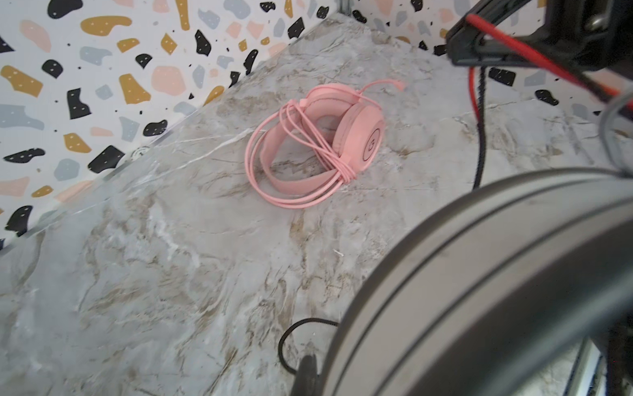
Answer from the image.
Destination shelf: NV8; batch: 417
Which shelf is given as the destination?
NV8

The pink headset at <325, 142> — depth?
0.422 m

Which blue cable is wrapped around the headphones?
None; the cable around them is pink.

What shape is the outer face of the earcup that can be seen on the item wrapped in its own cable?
Round

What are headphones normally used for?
They are normally used for listening to audio privately.

